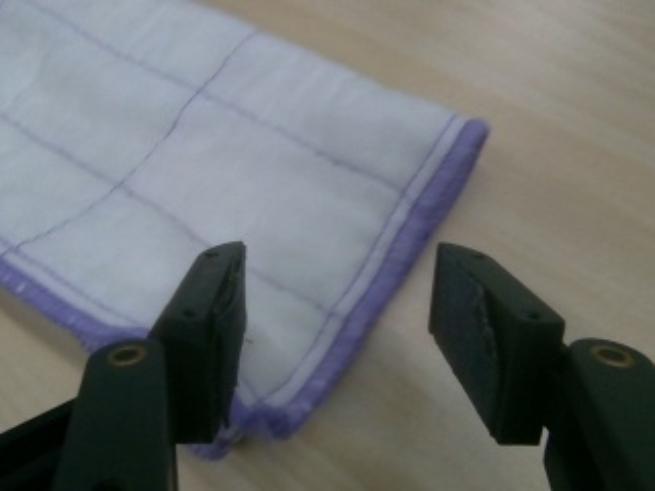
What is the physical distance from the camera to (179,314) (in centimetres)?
6.9

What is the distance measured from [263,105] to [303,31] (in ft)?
0.14

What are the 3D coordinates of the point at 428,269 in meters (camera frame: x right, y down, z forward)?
(0.031, 0.007, 0.141)

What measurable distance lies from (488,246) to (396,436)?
65 mm

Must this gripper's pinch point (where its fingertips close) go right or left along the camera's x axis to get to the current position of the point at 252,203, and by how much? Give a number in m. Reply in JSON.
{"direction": "left", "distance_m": 0.027}

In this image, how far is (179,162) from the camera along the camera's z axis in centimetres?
15.6

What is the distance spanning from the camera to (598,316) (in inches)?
5.34

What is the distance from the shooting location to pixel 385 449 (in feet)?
0.39

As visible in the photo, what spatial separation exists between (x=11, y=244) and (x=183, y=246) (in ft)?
0.19

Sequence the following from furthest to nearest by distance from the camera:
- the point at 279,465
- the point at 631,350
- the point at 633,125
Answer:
the point at 633,125 > the point at 279,465 > the point at 631,350

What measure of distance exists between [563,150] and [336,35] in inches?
3.80

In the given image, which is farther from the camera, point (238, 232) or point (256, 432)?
point (238, 232)

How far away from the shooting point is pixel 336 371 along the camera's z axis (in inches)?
5.01

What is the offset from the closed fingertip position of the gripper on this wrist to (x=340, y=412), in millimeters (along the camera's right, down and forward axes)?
(2, 39, 10)

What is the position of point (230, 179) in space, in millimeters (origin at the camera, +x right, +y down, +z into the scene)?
(-34, -23, 153)

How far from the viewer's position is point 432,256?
5.61 inches

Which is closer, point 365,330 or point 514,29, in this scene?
point 365,330

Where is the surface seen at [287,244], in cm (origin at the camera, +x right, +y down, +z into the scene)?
(-1.3, 0.0, 14.3)

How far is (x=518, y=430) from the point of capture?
72mm

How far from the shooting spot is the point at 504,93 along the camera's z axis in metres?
0.17

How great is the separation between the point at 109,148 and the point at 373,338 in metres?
0.12

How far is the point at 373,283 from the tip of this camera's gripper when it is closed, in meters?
0.03

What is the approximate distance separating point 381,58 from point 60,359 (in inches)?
6.11

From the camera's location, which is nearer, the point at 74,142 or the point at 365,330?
the point at 365,330

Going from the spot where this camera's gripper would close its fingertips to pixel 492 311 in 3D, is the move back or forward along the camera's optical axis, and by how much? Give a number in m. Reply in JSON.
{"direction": "back", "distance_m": 0.036}

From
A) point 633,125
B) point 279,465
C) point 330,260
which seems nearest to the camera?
point 279,465

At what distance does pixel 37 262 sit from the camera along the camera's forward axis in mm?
138
